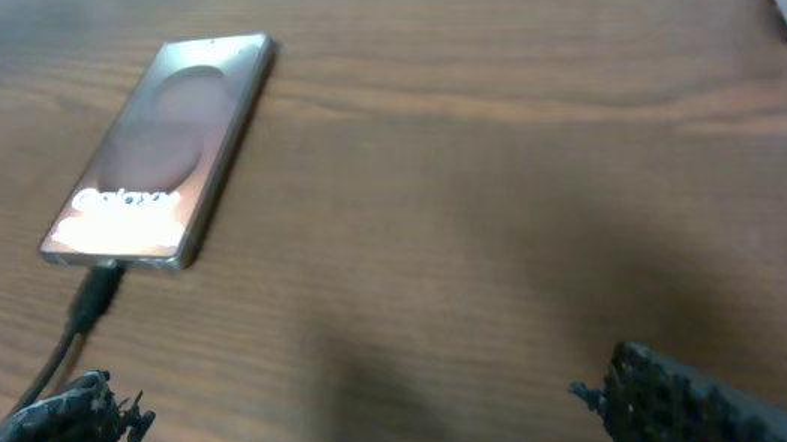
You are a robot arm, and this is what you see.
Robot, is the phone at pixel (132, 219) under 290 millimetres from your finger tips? yes
